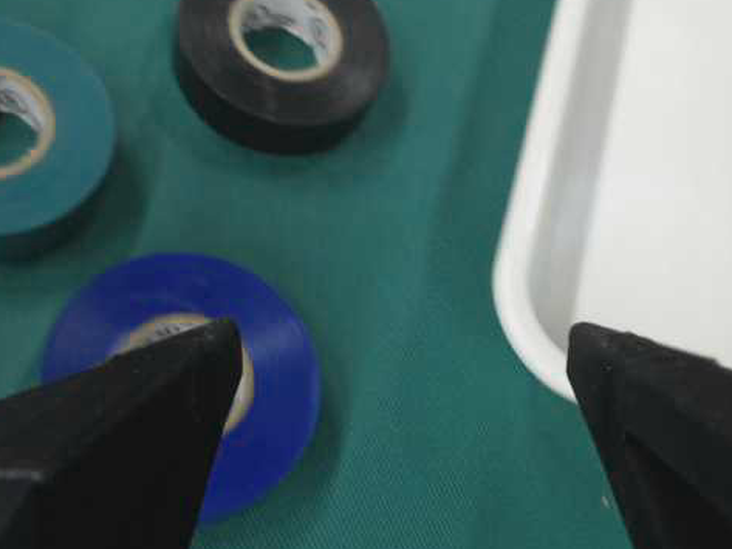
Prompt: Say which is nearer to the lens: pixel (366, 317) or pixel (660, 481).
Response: Pixel (660, 481) is closest.

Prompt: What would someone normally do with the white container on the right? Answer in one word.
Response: Storage

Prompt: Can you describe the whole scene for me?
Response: Three rolls of tape, one black, one teal and one deep blue, lie on a green cloth surface. A white container with raised edges sits on the right, partly out of view. Two dark gripper fingers reach in from the lower left and lower right.

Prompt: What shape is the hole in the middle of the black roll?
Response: Round

